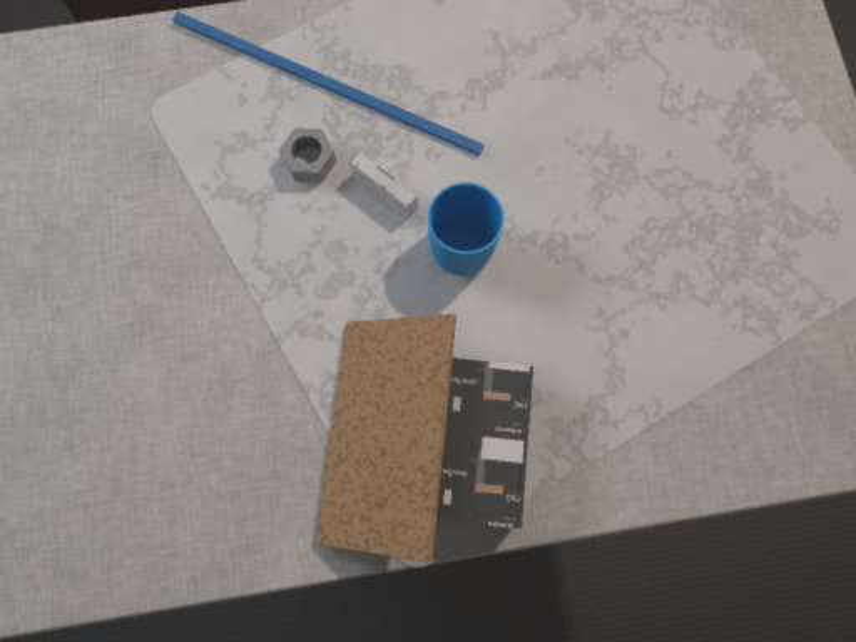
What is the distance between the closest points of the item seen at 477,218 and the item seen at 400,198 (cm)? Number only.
2.1
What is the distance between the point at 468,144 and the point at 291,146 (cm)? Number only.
14.6
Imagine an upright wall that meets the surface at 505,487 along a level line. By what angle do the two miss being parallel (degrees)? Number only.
90
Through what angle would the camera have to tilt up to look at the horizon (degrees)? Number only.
76
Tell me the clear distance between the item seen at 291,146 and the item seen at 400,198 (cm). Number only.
1.9
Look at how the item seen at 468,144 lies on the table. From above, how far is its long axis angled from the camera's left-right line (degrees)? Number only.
26
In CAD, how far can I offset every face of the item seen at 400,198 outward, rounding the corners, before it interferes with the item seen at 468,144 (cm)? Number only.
5.0
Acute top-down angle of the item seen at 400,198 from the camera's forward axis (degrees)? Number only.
51
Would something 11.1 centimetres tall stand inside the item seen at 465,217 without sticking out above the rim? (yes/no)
No
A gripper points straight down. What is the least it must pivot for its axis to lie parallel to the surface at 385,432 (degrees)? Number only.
54
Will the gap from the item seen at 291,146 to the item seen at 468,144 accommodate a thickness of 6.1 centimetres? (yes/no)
No
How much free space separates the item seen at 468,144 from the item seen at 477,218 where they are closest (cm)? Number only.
5.6
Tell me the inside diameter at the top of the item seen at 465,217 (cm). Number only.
5.2
